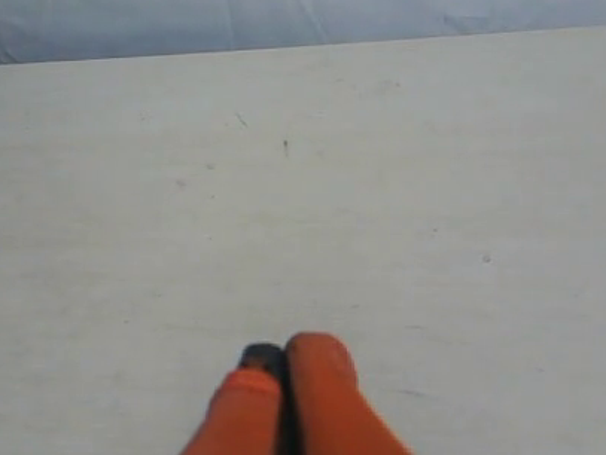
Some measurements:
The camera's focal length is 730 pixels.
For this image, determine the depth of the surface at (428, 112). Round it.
55 centimeters
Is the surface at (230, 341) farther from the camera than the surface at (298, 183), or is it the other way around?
The surface at (298, 183)
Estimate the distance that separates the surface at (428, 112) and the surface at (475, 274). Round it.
18 centimeters
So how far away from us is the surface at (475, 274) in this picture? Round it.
40 centimeters
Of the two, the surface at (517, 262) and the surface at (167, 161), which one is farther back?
The surface at (167, 161)
